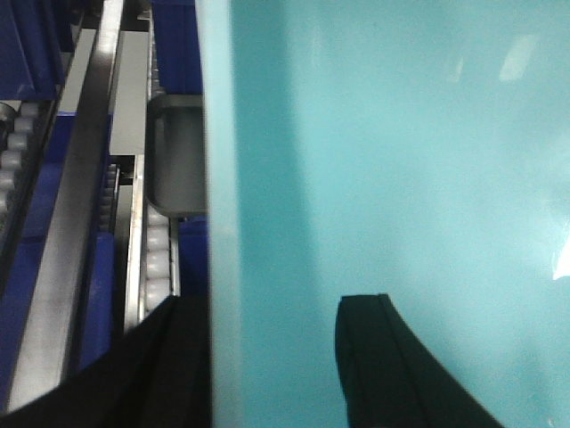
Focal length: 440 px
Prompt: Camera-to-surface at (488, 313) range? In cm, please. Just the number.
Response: 19.3

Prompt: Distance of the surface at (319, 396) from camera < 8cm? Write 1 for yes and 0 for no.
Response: 0

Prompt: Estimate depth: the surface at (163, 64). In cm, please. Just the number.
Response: 61.5

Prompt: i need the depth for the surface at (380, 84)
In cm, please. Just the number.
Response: 20.9

